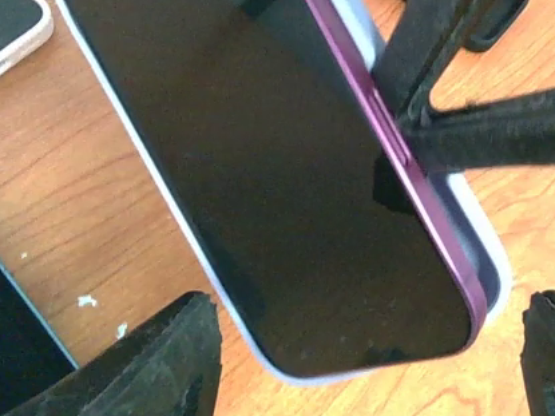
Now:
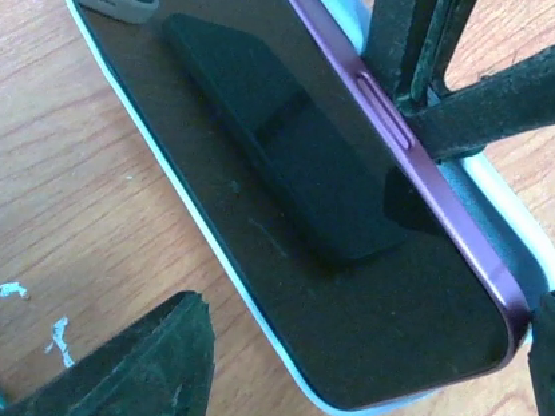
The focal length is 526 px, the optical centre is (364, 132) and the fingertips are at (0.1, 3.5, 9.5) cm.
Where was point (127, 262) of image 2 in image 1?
[170, 283]
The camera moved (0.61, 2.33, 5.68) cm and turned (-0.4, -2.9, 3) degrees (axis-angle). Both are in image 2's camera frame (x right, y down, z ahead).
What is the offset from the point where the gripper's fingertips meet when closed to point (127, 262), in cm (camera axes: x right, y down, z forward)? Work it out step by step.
Same point in image 1: (170, 283)
Lens distortion: small
With the camera's turn undone = (170, 283) rotated by (0.4, 2.9, -3) degrees = (208, 286)
Parallax in x = 208 - 127 = 81 px
Pixels from centre = 208 - 364 = -156 px
Depth = (focal length * move right - pixels from centre * move ahead) / parallax = (526 * 0.61 - (-156) * 5.68) / 81 = (320.86 - (-886.08)) / 81 = 1206.94 / 81 = 14.9 cm
Right of the camera = (x - centre x) * depth / focal length = (127 - 364) * 14.9 / 526 = -6.7 cm
Down from the camera = (y - centre y) * depth / focal length = (262 - 132) * 14.9 / 526 = 3.7 cm
Offset = (right, down, depth) - fingertips = (-6.7, 3.7, 14.9) - (0.1, 3.5, 9.5) = (-6.8, 0.2, 5.4) cm
If I closed now, would that point be between the fingertips? no
